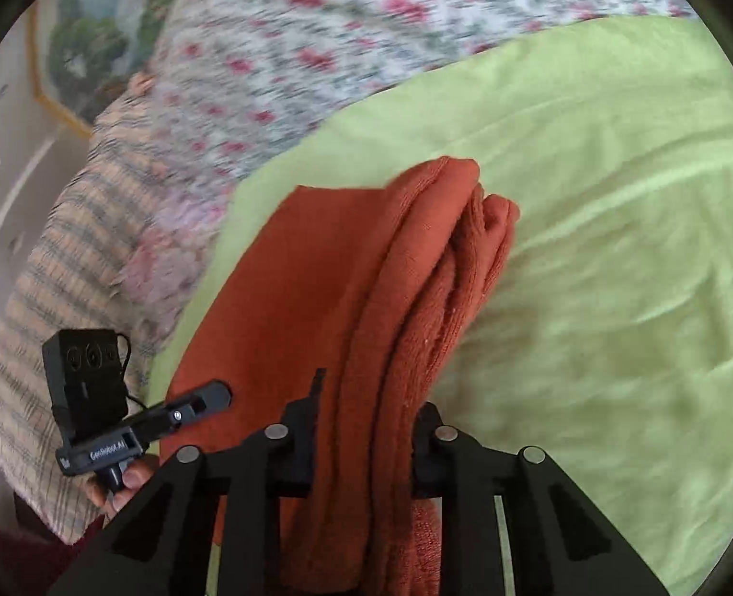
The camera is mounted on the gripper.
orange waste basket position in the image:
no orange waste basket visible
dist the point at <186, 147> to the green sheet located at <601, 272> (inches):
29.1
